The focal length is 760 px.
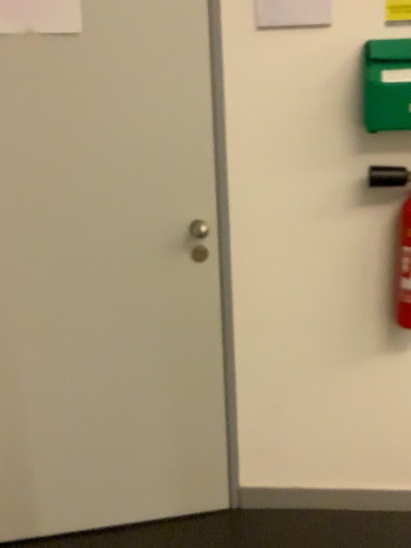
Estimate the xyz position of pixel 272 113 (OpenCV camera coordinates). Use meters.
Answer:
(0.20, -0.48, 2.24)

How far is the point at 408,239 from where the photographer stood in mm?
2178

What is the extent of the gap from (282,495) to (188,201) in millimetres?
1078

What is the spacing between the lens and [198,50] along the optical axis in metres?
2.19

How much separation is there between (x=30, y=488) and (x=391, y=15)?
6.19 ft

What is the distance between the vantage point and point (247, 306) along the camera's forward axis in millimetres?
2441

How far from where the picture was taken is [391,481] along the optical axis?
2562mm

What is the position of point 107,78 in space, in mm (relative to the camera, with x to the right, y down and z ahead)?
(-285, -570, 2211)

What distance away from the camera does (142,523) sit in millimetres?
2614

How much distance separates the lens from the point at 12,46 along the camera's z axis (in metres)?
2.19

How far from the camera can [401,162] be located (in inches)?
87.5

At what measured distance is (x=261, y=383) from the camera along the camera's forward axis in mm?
2527

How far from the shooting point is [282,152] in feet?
7.45

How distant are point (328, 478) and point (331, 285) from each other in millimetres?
701

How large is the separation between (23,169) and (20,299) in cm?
41

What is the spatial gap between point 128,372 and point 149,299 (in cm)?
26

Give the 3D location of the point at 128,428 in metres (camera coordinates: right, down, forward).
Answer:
(-0.25, 0.52, 2.55)

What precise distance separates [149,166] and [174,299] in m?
0.43
